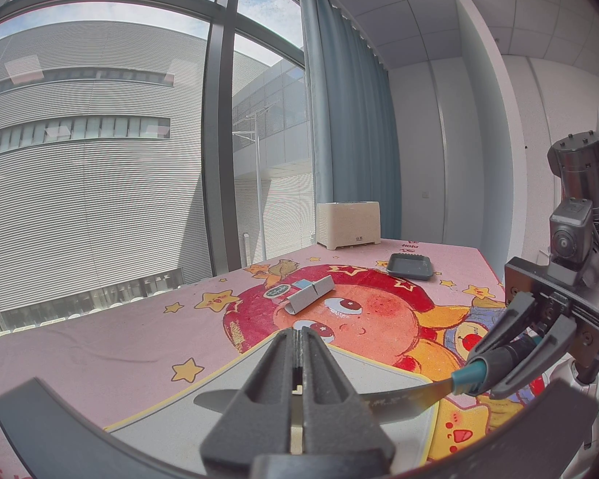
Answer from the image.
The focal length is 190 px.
(1) What distance is the spot at pixel (132, 153) from the camera at?
A. 345 mm
B. 222 mm
C. 536 mm
D. 832 mm
Solution: C
(2) Length of the straight line joining the spot at pixel (236, 89) and the spot at pixel (383, 180)?
A. 1115 mm
B. 1636 mm
Solution: B
(3) Which is farther away in this picture, the spot at pixel (383, 180) or the spot at pixel (210, 344)?
A. the spot at pixel (383, 180)
B. the spot at pixel (210, 344)
Solution: A
(4) Depth reading at the spot at pixel (351, 114)?
A. 2310 mm
B. 1063 mm
Solution: B
(5) How far away from the viewer does the spot at pixel (425, 80) sit?
A. 928 mm
B. 1893 mm
Solution: B
(6) What's the distance from my viewpoint to the spot at pixel (236, 89)?
A. 787 mm
B. 1165 mm
C. 1725 mm
Solution: A
(7) Could you estimate how far the spot at pixel (423, 367) is from the camera?
A. 109 mm
B. 160 mm
C. 233 mm
Solution: B
